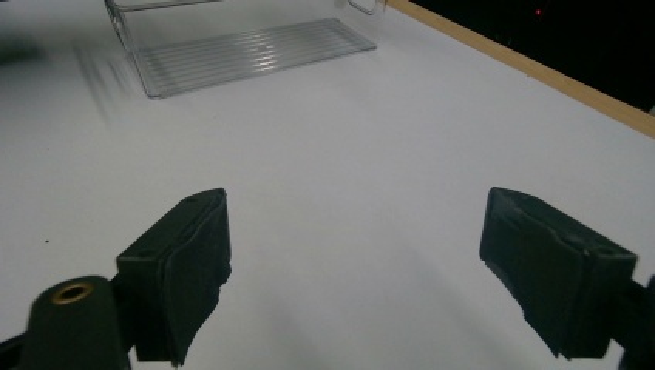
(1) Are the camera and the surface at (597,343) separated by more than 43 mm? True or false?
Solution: true
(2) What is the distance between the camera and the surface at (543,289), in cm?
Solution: 7.3 cm
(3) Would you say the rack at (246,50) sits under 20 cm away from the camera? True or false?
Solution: false
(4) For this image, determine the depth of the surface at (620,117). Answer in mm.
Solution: 363 mm
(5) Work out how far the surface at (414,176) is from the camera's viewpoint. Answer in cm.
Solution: 24.3 cm
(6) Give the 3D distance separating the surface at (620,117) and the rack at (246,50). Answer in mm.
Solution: 411 mm
